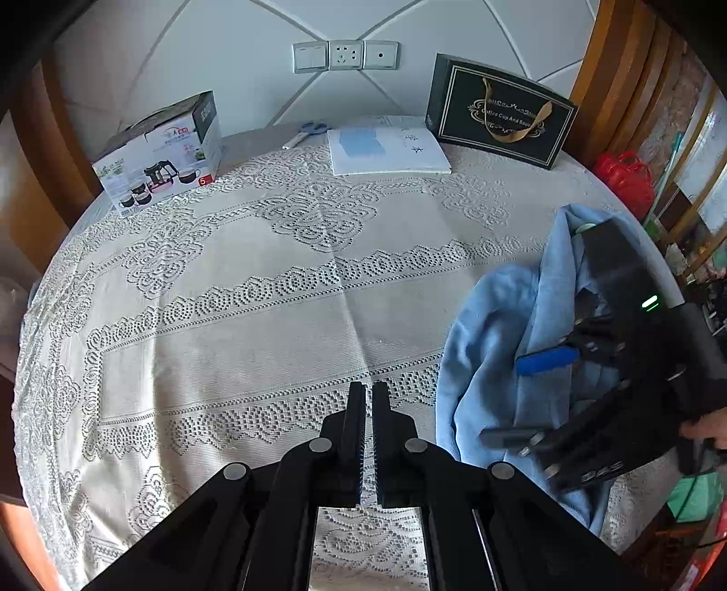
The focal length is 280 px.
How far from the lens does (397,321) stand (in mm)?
275

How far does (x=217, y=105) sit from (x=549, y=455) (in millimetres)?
881

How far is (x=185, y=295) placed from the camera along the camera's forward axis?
0.28 meters

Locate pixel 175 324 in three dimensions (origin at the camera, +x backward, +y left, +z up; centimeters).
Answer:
(-25.9, 21.4, -1.0)

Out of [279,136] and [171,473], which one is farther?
[279,136]

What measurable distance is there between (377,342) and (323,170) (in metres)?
0.30

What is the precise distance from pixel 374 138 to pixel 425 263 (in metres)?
0.28

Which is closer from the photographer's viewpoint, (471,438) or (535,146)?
(471,438)

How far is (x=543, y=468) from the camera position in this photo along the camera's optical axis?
10.8 cm

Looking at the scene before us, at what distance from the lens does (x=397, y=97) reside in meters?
0.60

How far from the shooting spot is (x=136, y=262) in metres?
0.30

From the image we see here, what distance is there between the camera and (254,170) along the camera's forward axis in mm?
398

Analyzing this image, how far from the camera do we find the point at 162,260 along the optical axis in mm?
302

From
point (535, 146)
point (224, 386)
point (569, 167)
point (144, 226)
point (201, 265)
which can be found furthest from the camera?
point (569, 167)

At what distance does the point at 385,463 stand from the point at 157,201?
0.53 metres

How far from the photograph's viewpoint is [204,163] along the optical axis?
13.68 inches

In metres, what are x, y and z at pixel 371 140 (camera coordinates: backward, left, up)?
(-0.423, -0.007, 0.308)

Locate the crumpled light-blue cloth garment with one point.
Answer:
(494, 318)
